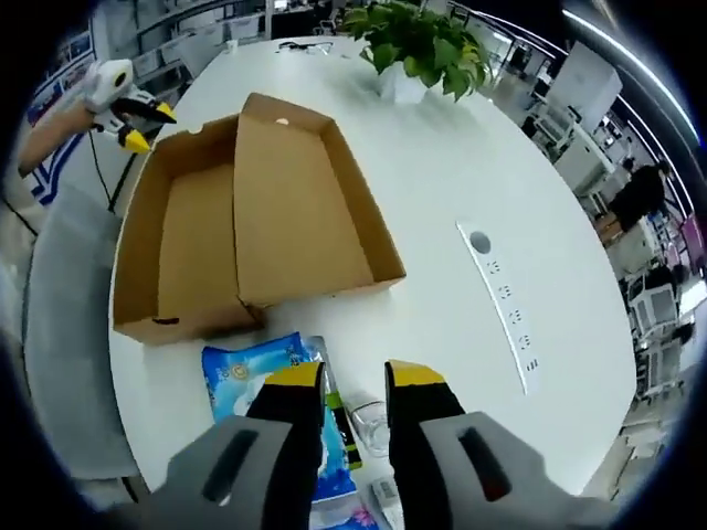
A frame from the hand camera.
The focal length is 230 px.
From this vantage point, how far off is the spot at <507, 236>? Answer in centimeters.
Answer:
34.1
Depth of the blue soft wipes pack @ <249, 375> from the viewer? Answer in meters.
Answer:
0.176
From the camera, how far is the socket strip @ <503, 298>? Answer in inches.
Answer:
11.3
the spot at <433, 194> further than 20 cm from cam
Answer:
yes
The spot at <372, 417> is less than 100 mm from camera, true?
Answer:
no
